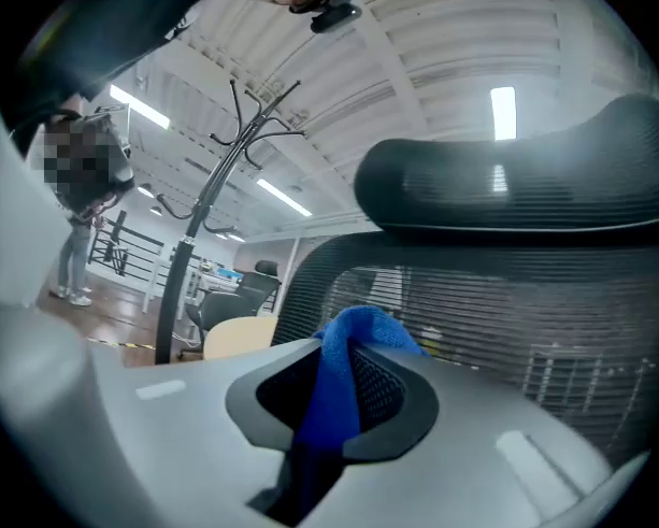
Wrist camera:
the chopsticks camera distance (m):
not in frame
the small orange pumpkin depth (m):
not in this picture
